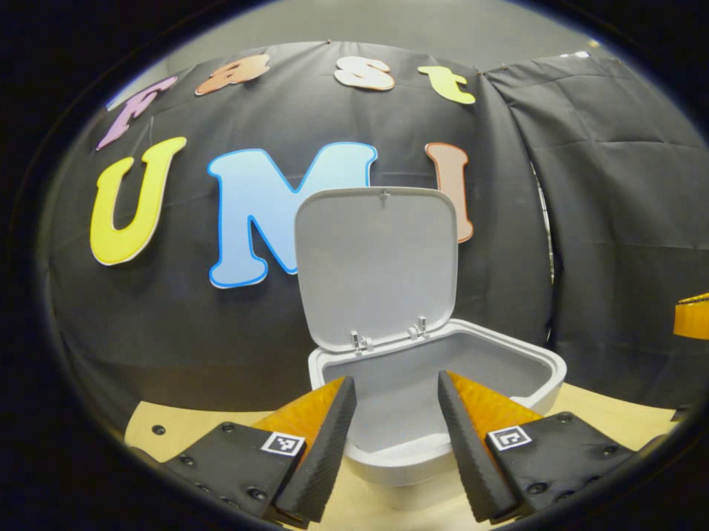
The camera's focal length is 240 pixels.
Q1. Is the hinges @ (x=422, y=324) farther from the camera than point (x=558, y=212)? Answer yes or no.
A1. No.

